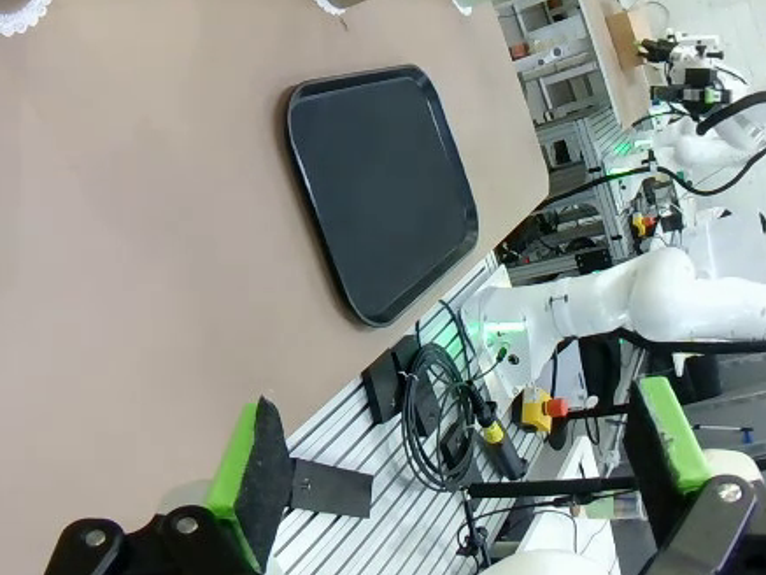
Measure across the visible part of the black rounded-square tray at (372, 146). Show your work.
True size ≈ 26.4 cm
Edge pixels: (346, 76), (422, 290)
Apparent size = √((422 − 346)² + (290 − 76)²) = 227 px
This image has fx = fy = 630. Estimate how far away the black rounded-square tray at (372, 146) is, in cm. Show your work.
Depth = focal length × true size ÷ apparent size = 630 × 26.4 ÷ 227 = 73.3 cm
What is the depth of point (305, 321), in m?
0.57
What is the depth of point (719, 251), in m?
2.51
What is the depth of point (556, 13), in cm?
385.5
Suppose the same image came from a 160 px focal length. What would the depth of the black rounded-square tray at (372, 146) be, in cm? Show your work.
Depth = focal length × true size ÷ apparent size = 160 × 26.4 ÷ 227 = 18.6 cm
